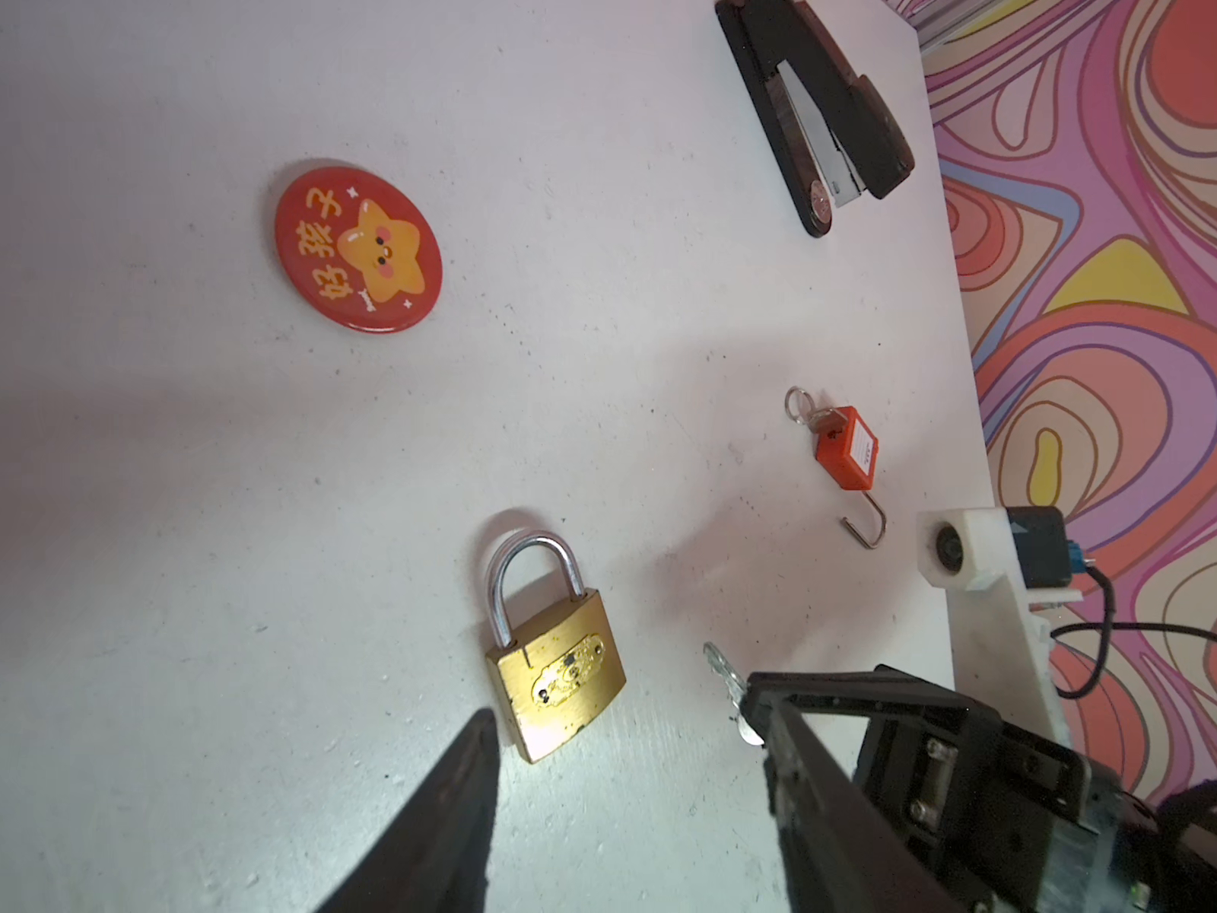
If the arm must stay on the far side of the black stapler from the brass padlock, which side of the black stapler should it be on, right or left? Right.
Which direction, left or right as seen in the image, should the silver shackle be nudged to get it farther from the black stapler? Left.
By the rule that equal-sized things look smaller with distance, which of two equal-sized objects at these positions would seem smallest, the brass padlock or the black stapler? The black stapler.
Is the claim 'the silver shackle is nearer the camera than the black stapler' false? No.
